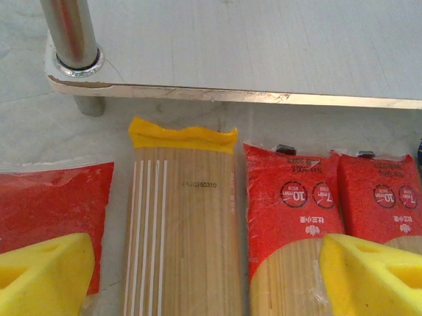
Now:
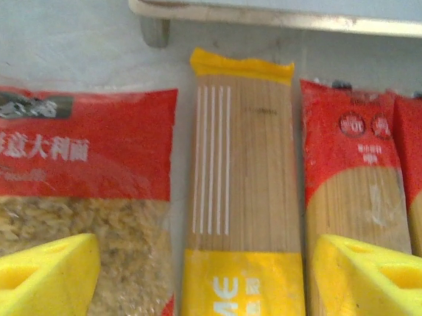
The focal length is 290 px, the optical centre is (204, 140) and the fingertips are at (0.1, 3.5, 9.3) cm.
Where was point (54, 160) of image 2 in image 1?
out of view
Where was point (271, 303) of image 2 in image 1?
out of view
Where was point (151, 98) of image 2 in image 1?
[82, 175]
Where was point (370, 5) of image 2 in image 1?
[302, 81]
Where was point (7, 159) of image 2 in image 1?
out of view
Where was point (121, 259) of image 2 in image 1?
out of view
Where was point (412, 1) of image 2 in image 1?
[344, 76]
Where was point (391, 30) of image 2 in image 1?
[326, 101]
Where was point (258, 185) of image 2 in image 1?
[195, 266]
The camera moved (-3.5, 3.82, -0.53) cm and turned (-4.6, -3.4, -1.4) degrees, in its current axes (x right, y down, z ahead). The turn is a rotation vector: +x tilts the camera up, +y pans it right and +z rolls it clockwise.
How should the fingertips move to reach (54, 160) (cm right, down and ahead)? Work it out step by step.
Match in image 1: out of view, so can't triangulate
Estimated depth ≈ 16.4 cm
Right of the camera = (x − centre x) × depth ÷ focal length = (54 − 204) × 16.4 ÷ 290 = -8.5 cm
Down from the camera = (y − centre y) × depth ÷ focal length = (160 − 140) × 16.4 ÷ 290 = 1.1 cm
From the fingertips = (right, down, depth) − fingertips = (-8.5, 1.1, 16.4) − (0.1, 3.5, 9.3) = (-8.6, -2.4, 7.1) cm
Is that point where the fingertips would close? no
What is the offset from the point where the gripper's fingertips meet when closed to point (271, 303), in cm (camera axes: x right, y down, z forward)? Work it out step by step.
Match in image 1: out of view, so can't triangulate
Estimated depth ≈ 18.2 cm
Right of the camera = (x − centre x) × depth ÷ focal length = (271 − 204) × 18.2 ÷ 290 = 4.2 cm
Down from the camera = (y − centre y) × depth ÷ focal length = (303 − 140) × 18.2 ÷ 290 = 10.2 cm
From the fingertips = (right, down, depth) − fingertips = (4.2, 10.2, 18.2) − (0.1, 3.5, 9.3) = (4.1, 6.7, 8.9) cm
Is that point where the fingertips would close? no
